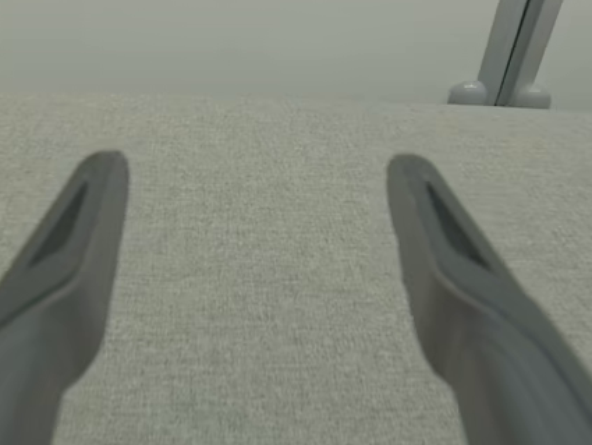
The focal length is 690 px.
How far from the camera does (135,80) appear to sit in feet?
2.26

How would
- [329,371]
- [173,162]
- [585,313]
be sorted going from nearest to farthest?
1. [329,371]
2. [585,313]
3. [173,162]

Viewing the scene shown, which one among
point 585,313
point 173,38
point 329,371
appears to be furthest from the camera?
point 173,38

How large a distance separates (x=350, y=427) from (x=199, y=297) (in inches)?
2.86

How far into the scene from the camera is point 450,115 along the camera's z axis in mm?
406

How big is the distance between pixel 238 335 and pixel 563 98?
1.999 feet

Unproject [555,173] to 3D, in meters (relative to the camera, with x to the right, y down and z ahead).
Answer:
(0.133, -0.025, 0.354)

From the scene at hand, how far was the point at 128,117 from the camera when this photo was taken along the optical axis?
0.37 metres

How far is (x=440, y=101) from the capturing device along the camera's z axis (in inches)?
28.59

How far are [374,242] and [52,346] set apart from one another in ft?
0.72

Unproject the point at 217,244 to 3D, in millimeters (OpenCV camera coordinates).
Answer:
(-32, 9, 281)

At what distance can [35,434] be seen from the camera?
7.3 centimetres

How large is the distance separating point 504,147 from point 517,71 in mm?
384

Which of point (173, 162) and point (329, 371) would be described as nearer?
point (329, 371)

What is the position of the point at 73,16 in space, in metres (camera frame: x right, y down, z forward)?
(-0.220, -0.201, 0.641)

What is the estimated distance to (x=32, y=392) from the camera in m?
0.07

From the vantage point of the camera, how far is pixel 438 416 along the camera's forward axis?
0.23 m

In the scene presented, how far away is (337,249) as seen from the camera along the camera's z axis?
28.5 centimetres

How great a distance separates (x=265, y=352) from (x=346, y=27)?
1.618 ft

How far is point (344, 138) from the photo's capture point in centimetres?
36.5

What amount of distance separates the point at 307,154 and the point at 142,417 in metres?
0.17

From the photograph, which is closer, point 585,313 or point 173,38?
point 585,313
